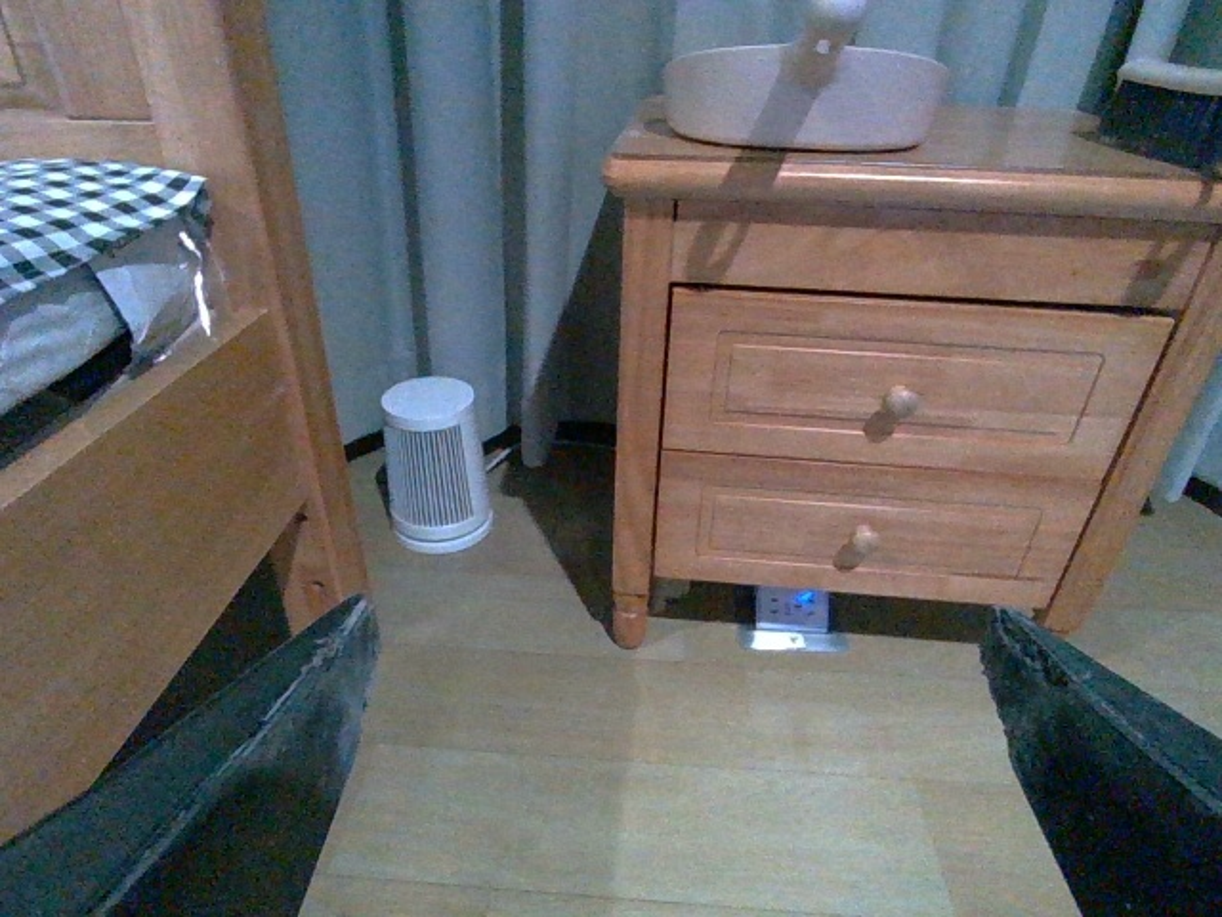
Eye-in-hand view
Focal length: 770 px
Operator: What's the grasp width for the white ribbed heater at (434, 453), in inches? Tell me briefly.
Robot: Measured across, the white ribbed heater at (434, 453) comes to 4.3 inches.
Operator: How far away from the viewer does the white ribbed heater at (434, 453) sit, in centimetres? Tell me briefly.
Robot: Measured from the camera, the white ribbed heater at (434, 453) is 87.0 centimetres away.
